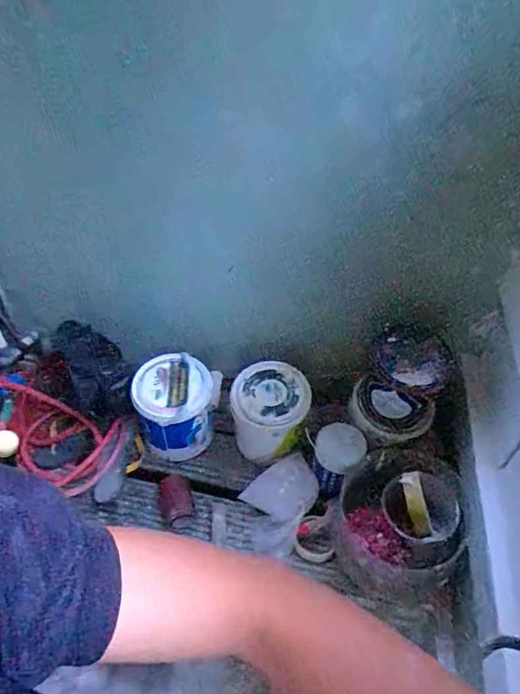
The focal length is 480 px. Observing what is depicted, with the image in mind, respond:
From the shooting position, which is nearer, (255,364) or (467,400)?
(467,400)

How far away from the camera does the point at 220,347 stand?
45.68 inches

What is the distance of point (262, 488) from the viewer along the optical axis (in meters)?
1.17

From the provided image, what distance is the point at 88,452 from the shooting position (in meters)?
1.14

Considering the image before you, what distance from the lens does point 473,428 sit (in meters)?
0.91

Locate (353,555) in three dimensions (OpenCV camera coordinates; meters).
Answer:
(0.191, 0.426, 0.985)

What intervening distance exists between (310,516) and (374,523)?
6.07 inches

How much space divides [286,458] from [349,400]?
8.40 inches

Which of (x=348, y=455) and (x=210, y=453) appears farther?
(x=210, y=453)

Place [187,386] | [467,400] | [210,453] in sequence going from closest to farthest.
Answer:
[467,400] → [187,386] → [210,453]

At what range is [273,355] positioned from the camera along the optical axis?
1158mm

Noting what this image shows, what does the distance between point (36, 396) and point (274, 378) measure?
23.18 inches

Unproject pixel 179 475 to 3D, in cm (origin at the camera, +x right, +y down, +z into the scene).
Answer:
(-19.9, 31.9, 120.0)

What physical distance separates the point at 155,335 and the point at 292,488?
1.608 ft

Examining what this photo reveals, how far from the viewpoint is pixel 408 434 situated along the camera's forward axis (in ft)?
3.35

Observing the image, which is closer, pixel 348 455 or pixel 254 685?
pixel 348 455

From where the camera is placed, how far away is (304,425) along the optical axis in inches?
44.52

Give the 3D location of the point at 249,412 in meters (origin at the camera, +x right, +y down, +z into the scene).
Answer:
(-0.025, 0.151, 1.105)

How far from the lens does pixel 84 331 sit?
1173 millimetres

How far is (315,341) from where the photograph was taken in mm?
1078

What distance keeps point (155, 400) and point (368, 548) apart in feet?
1.80

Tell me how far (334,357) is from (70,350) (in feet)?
2.08

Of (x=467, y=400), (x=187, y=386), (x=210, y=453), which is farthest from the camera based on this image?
(x=210, y=453)
